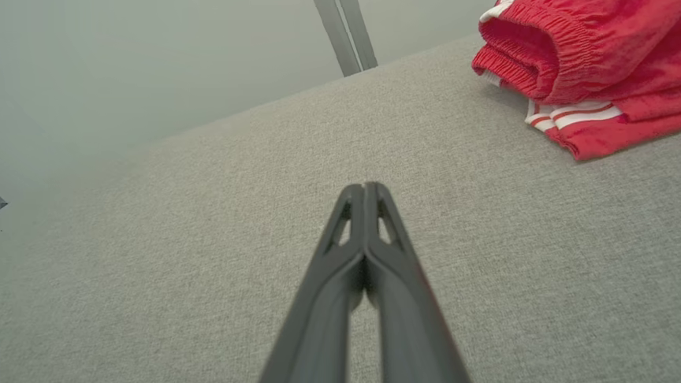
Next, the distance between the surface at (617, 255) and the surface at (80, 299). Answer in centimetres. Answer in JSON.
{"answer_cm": 37.5}
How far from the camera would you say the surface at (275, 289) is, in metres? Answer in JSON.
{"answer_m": 0.255}
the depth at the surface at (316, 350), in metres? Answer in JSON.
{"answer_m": 0.065}
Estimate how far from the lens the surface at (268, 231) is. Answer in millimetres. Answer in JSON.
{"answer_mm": 295}
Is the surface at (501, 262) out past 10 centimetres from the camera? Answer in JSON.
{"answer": true}
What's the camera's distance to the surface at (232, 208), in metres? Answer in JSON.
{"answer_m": 0.334}
